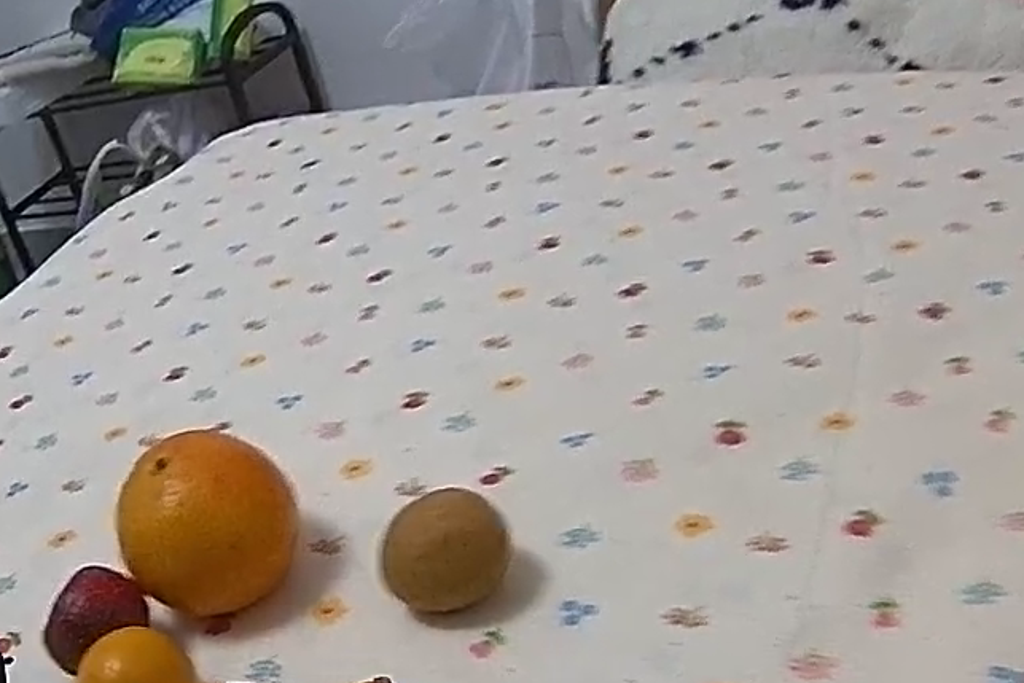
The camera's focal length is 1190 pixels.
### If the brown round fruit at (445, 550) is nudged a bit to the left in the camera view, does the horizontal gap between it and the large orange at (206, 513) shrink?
Yes

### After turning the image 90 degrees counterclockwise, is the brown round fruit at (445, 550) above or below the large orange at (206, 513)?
Above

